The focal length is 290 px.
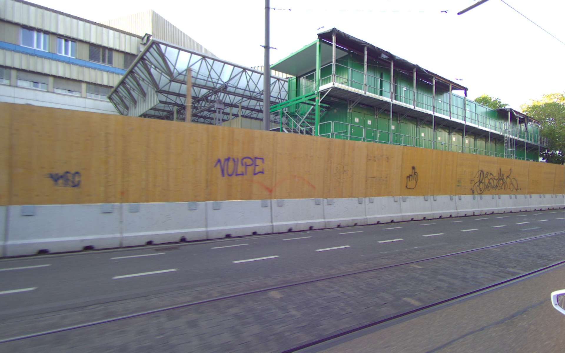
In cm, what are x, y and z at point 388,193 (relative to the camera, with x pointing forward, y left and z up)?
(1174, -420, -56)

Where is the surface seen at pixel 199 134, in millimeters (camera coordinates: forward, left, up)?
(7735, 2276, 1130)

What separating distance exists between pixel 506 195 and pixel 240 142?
54.9 ft

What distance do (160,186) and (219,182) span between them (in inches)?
61.3

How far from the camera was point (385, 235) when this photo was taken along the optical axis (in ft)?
27.4

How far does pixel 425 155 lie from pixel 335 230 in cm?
640

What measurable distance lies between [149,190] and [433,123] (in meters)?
21.7

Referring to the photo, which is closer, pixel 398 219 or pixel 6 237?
pixel 6 237

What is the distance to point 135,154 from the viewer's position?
702 cm

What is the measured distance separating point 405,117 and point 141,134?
18.0m

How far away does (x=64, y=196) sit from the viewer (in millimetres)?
6354

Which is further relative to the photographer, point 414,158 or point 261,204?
point 414,158

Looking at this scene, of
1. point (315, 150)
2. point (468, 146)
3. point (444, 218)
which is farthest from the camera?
point (468, 146)

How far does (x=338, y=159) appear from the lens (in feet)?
33.6

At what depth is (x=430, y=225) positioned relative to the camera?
10.3m

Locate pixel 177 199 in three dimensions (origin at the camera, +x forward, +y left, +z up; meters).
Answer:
(7.55, 2.80, -0.52)

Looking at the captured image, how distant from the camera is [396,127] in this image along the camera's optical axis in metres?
19.6

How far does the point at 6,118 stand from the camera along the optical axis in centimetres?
582

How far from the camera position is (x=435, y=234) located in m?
8.60

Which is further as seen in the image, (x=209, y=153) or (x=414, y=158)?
(x=414, y=158)

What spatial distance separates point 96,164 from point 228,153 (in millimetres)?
3169

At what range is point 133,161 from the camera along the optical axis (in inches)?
276

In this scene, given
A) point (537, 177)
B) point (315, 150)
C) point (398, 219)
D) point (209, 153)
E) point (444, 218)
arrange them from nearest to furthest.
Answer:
1. point (209, 153)
2. point (315, 150)
3. point (398, 219)
4. point (444, 218)
5. point (537, 177)
